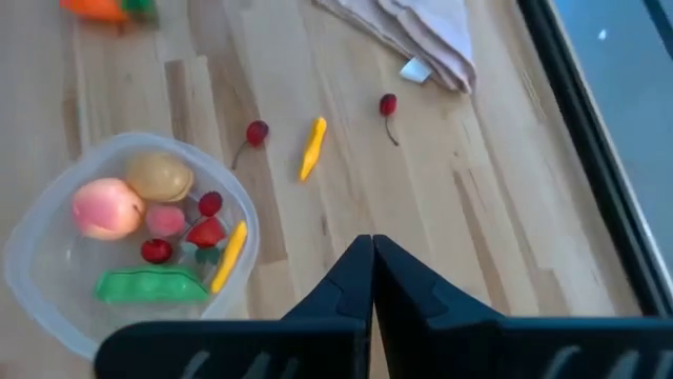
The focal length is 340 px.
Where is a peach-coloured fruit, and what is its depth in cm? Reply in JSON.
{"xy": [108, 206], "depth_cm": 27.0}
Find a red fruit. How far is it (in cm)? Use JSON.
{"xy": [155, 248], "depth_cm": 28.6}
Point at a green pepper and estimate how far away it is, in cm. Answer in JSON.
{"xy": [145, 283], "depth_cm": 27.3}
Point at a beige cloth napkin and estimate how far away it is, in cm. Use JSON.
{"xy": [419, 25], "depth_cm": 35.7}
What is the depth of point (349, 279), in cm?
7.4
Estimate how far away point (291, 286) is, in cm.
31.2
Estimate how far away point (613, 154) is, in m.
0.340
